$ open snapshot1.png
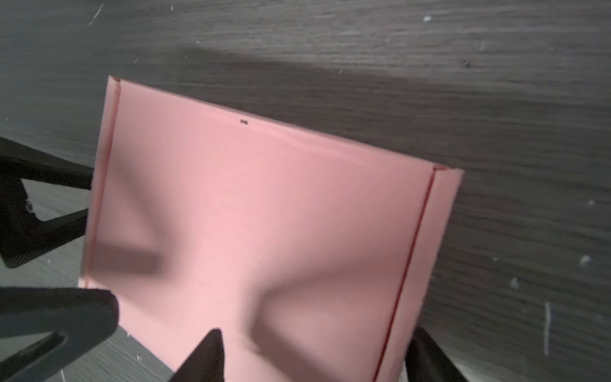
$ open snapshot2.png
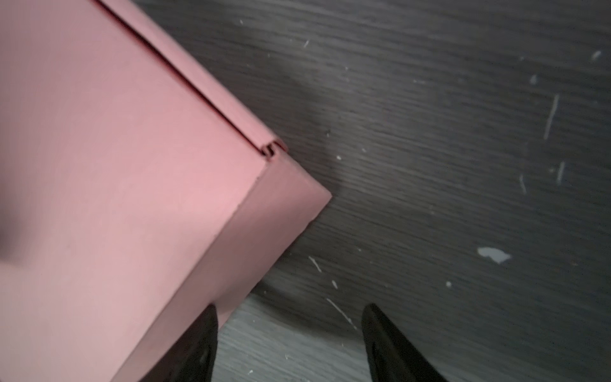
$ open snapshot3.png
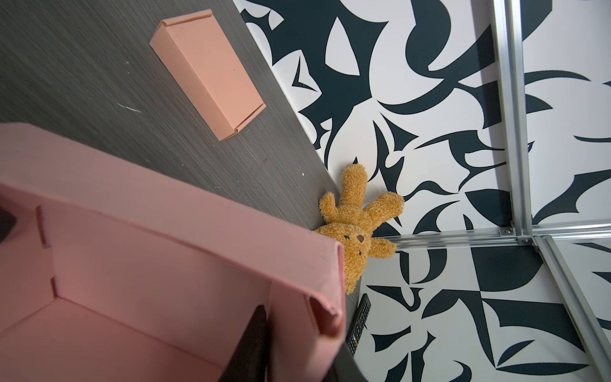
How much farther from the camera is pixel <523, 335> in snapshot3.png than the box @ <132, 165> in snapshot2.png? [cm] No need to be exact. 40 centimetres.
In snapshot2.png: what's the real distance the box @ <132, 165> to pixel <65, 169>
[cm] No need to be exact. 3 centimetres.
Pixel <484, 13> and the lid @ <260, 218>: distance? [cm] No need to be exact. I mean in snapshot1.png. 11 centimetres.
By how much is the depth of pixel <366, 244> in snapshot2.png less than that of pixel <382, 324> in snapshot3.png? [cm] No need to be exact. 52 centimetres.
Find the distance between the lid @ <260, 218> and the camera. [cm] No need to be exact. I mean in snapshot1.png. 10 centimetres.
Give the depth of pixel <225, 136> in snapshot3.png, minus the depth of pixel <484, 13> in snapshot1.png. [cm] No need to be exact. 24 centimetres.
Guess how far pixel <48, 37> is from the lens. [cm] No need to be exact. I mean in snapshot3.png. 22 centimetres.
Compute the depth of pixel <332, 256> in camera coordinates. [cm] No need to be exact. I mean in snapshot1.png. 9 centimetres.
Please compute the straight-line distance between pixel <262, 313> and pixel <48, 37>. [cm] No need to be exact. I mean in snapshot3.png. 33 centimetres.
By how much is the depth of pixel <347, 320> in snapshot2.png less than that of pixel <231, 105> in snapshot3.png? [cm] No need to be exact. 22 centimetres.
